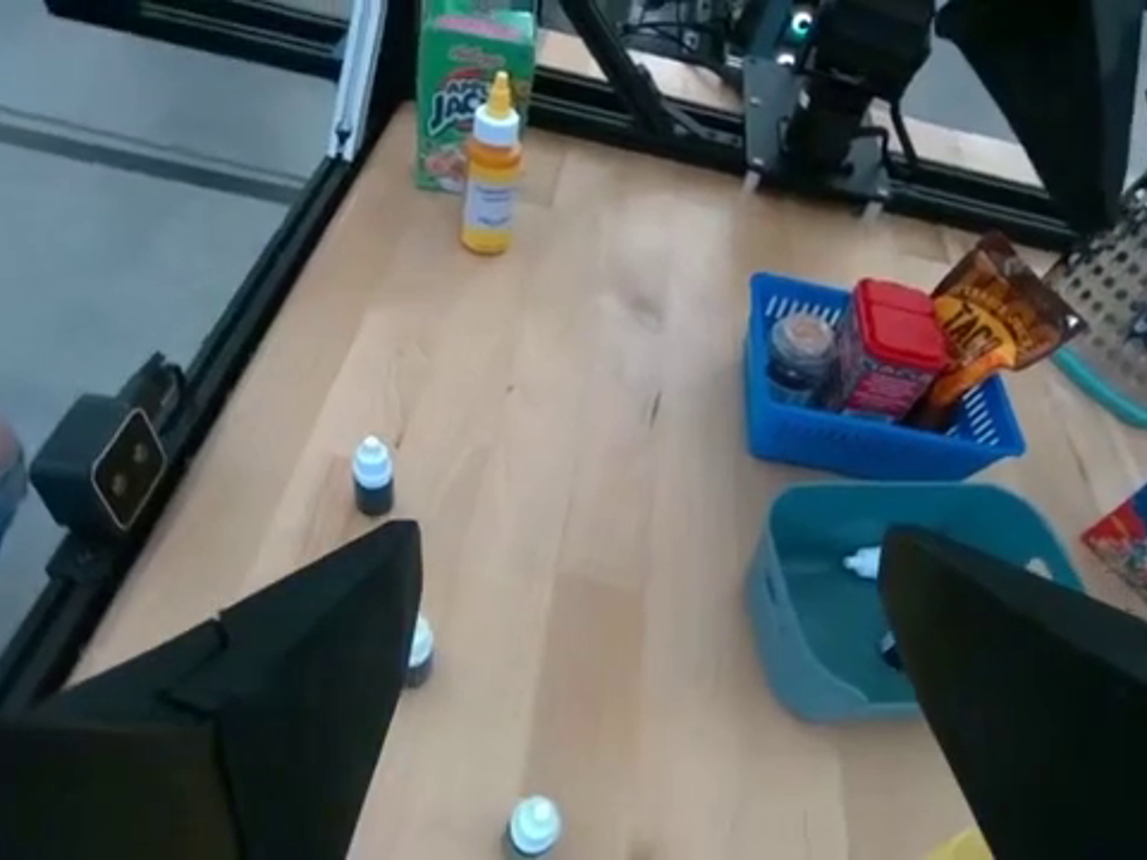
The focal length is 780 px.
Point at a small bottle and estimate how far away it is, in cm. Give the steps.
Pixel: (498, 120)
Edges: (487, 254), (498, 73)
Span in pixels = sqrt((498 - 487)**2 + (254 - 73)**2) = 181 px
Physical span ~ 11.5 cm
Depth = focal length * physical span / span in pixels = 780 * 11.5 / 181 = 49.6 cm
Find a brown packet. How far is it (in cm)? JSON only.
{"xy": [1007, 321], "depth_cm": 43.7}
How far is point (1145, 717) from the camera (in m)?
0.063
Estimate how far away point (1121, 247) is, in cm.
53.9
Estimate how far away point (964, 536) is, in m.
0.415
